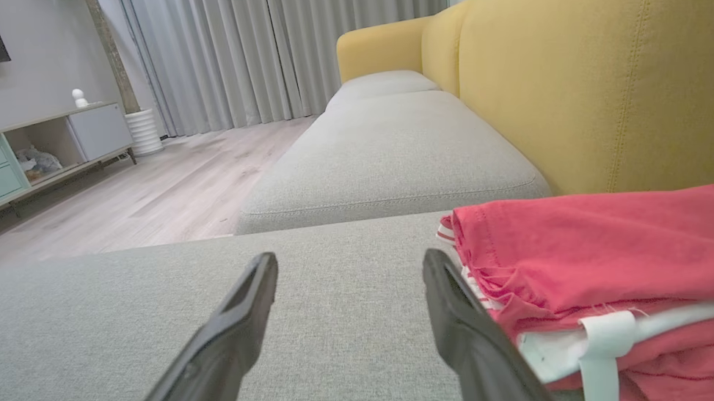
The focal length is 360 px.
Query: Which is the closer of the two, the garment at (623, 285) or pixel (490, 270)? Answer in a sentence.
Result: Out of the garment at (623, 285) and pixel (490, 270), closest to the camera is the garment at (623, 285).
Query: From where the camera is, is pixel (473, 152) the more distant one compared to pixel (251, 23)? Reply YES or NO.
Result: NO
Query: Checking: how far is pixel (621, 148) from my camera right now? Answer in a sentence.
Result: From the look of it, pixel (621, 148) is 0.52 m from the camera.
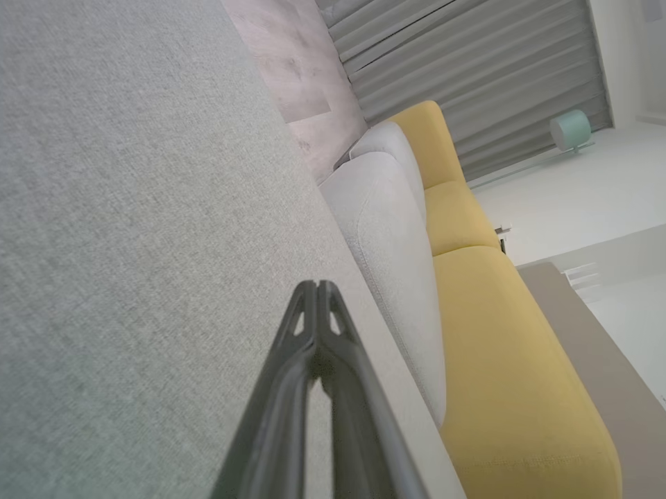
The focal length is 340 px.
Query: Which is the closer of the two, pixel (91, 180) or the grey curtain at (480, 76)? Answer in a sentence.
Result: Out of pixel (91, 180) and the grey curtain at (480, 76), closest to the camera is pixel (91, 180).
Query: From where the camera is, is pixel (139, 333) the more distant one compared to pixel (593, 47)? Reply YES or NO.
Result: NO
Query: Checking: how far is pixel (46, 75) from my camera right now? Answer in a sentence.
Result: From the look of it, pixel (46, 75) is 0.13 m from the camera.
